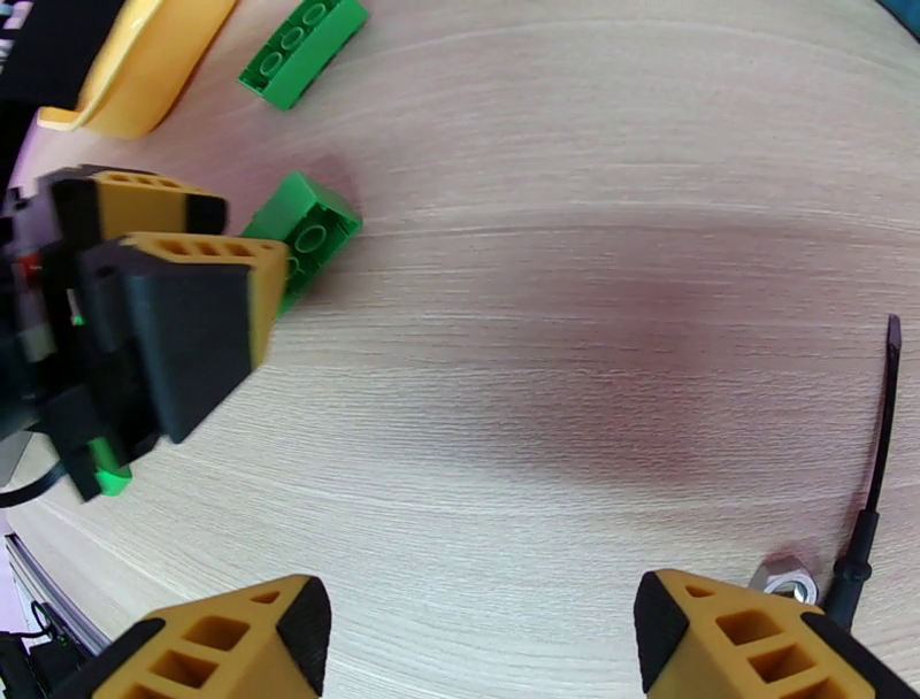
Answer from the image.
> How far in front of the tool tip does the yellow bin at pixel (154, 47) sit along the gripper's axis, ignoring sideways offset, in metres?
Around 0.195 m.
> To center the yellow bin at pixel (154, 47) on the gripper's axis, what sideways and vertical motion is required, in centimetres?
19.5 cm left and 16.8 cm up.
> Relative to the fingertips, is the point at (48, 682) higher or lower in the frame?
Lower.
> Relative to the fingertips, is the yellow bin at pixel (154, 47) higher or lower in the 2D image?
Higher.
